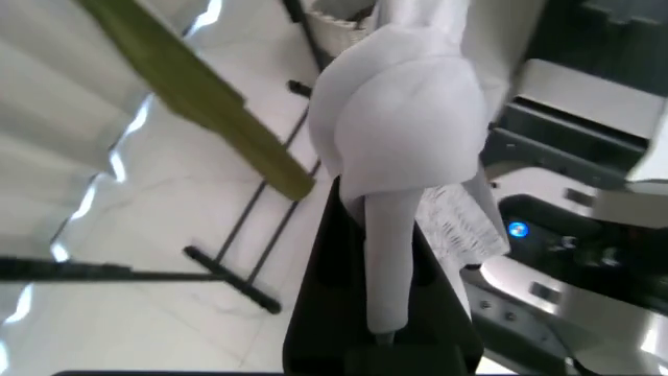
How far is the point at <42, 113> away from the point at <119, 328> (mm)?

About 784 millimetres.

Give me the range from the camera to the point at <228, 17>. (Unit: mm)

About 1482 millimetres.

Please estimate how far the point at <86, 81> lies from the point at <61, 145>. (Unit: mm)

About 244 millimetres.

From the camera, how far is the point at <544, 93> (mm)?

About 367 millimetres.

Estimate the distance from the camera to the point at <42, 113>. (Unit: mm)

About 1112 millimetres.

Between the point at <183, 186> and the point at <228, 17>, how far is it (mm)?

About 778 millimetres.

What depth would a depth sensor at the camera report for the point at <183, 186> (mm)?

About 1306 millimetres.

